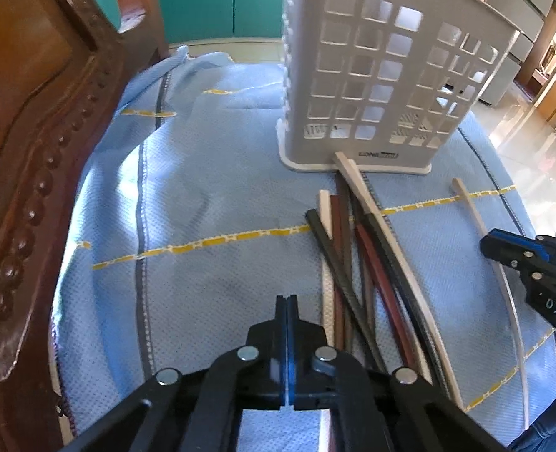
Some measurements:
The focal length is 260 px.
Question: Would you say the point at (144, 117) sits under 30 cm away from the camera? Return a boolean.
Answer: True

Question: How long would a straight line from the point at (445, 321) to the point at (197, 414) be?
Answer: My estimate is 15.8 cm.

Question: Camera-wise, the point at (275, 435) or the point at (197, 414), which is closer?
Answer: The point at (197, 414).

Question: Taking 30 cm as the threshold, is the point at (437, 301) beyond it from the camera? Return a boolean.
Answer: False

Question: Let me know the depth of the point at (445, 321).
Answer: Roughly 13.5 cm from the viewpoint.

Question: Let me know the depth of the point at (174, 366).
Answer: Somewhere near 11.2 cm.

